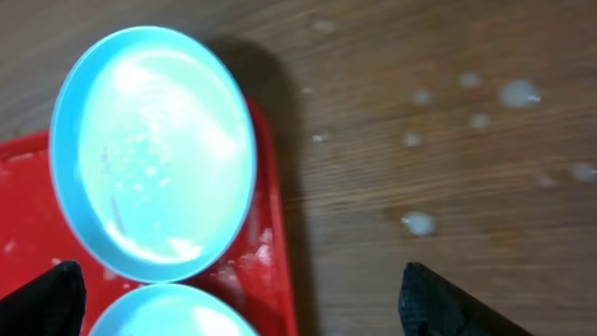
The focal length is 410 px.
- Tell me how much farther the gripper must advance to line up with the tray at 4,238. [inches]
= 9.9
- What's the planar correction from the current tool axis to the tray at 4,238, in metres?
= left: 0.237; down: 0.196
